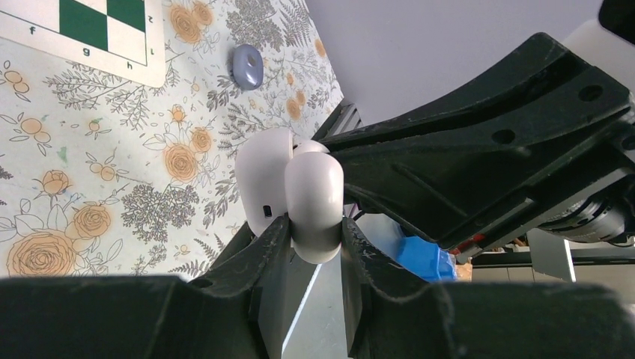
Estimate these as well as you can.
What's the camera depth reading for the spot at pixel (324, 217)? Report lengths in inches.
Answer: 5.1 inches
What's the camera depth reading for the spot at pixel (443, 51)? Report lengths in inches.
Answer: 26.4 inches
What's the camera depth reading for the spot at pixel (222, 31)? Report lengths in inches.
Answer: 17.2 inches
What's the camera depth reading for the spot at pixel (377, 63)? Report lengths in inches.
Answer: 28.7 inches
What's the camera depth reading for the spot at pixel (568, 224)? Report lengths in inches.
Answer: 7.1 inches
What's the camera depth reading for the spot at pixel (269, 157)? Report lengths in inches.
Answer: 5.0 inches
